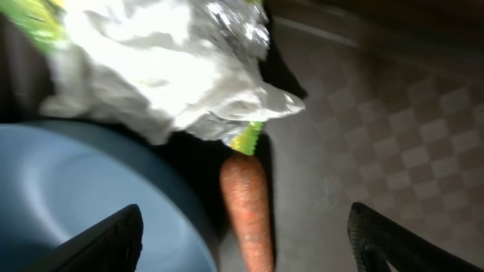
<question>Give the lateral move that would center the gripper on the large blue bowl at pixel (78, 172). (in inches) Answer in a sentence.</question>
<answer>With respect to the gripper tips, the lateral displacement of the large blue bowl at pixel (78, 172) is 5.0 inches to the left.</answer>
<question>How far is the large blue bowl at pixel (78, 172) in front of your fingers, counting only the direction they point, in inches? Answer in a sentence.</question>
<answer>Ignoring sideways offset, the large blue bowl at pixel (78, 172) is ahead of the fingertips along the approach axis by 3.5 inches.</answer>
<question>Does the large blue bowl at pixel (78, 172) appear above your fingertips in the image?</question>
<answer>Yes.</answer>
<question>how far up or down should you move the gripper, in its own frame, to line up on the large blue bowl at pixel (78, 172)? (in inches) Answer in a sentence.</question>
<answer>The up/down move of the end effector in its own frame that lines it up with the large blue bowl at pixel (78, 172) is 1.4 inches down.</answer>
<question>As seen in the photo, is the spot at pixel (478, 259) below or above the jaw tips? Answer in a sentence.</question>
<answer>The spot at pixel (478, 259) appears below the jaw tips in the photo.</answer>
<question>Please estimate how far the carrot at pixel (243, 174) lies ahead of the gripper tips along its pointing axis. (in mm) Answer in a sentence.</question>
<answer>The forward offset of the carrot at pixel (243, 174) from the gripper's fingertips along the gripper's pointing direction is 46 millimetres.</answer>
